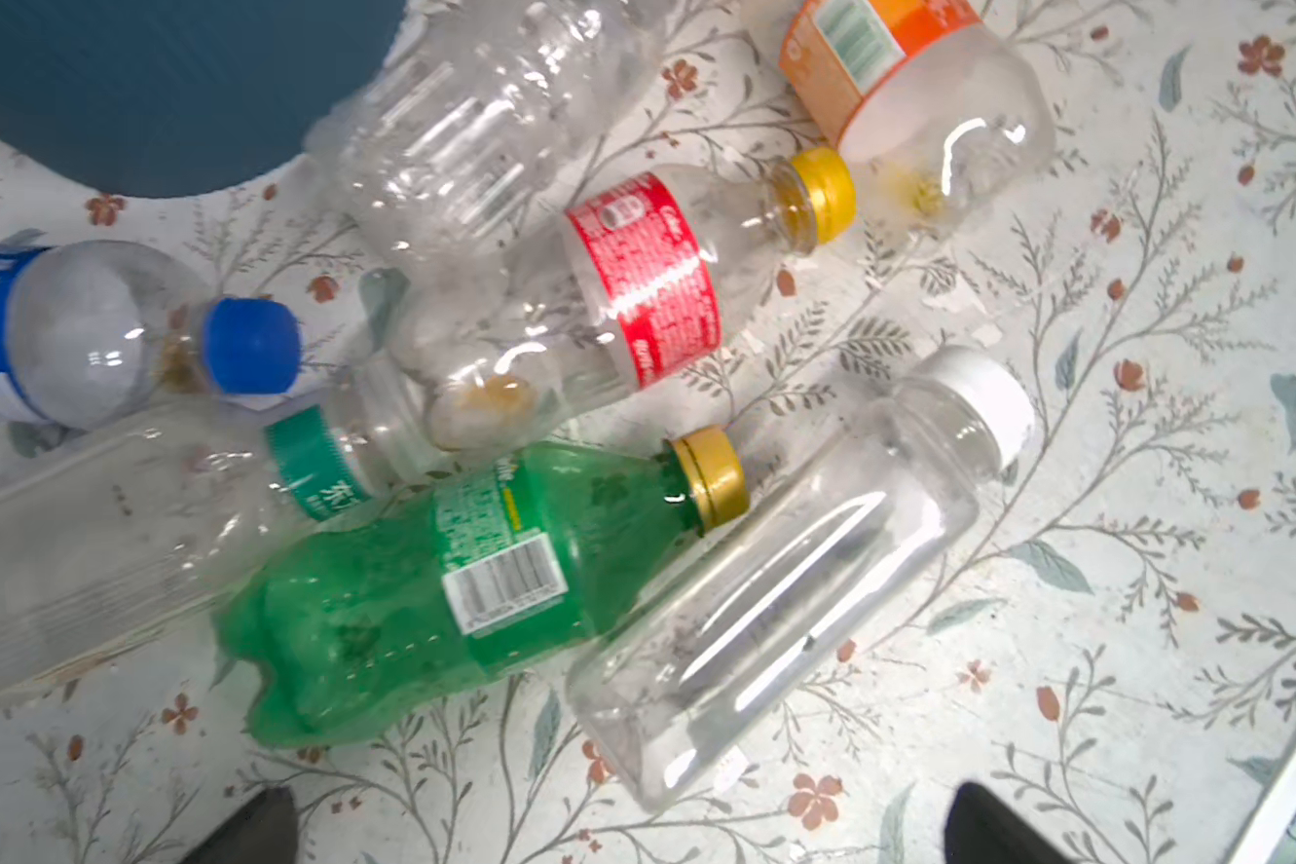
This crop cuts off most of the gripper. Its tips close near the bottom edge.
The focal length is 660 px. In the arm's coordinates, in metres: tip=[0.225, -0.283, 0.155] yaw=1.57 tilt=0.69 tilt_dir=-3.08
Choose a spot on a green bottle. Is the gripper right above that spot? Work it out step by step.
Green bottle: at (509, 565)
Going straight down, the gripper lands at: (626, 728)
Gap right in the picture ≈ -0.032 m
Gap up in the picture ≈ 0.039 m
Picture right, in the arm's axes = (cos(yaw), sin(yaw)) = (cos(1.57), sin(1.57)) = (0.001, 1.000)
Picture up, in the arm's axes = (-sin(yaw), cos(yaw)) = (-1.000, 0.001)
Move = gap right · picture right + gap up · picture up = -0.032 · (0.001, 1.000) + 0.039 · (-1.000, 0.001) = (-0.039, -0.032) m
Goal = tip + move = (0.225, -0.283) + (-0.039, -0.032) = (0.186, -0.315) m
Distance to move = √((-0.039)² + (-0.032)²) = 0.050 m
Lined up (within 0.02 m)? 0.050 ≥ 0.02, so no
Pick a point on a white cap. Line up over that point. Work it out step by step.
White cap: at (963, 370)
Going straight down, the gripper lands at: (626, 728)
Gap right in the picture ≈ 0.101 m
Gap up in the picture ≈ 0.093 m
Picture right, in the arm's axes = (cos(yaw), sin(yaw)) = (cos(1.57), sin(1.57)) = (0.001, 1.000)
Picture up, in the arm's axes = (-sin(yaw), cos(yaw)) = (-1.000, 0.001)
Move = gap right · picture right + gap up · picture up = 0.101 · (0.001, 1.000) + 0.093 · (-1.000, 0.001) = (-0.093, 0.101) m
Goal = tip + move = (0.225, -0.283) + (-0.093, 0.101) = (0.132, -0.182) m
Distance to move = √((-0.093)² + 0.101²) = 0.137 m
Lined up already (within 0.02 m)? 0.137 ≥ 0.02, so no
